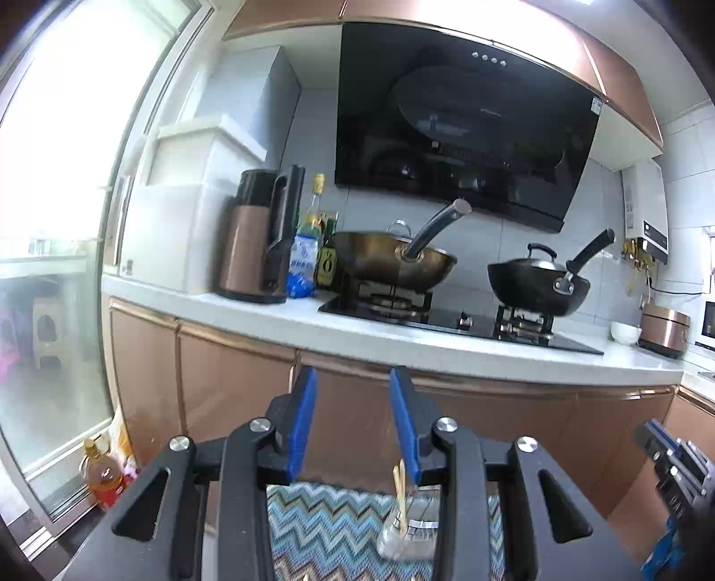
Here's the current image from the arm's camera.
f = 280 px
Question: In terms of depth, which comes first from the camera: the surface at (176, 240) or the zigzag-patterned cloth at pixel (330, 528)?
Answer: The nearer one is the zigzag-patterned cloth at pixel (330, 528).

